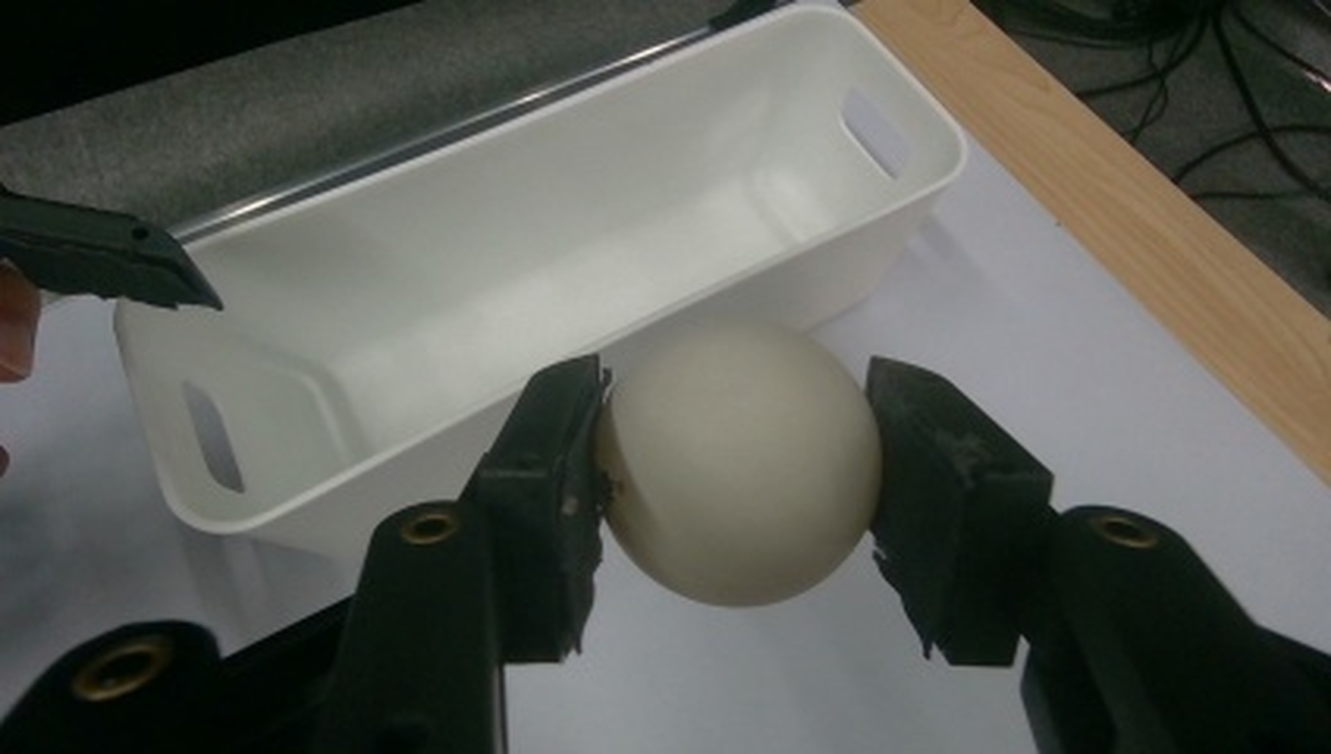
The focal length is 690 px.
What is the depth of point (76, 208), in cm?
14.1
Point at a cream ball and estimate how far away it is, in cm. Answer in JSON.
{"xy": [739, 463], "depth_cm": 8.1}
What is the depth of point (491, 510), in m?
0.074
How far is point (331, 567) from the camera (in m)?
0.268
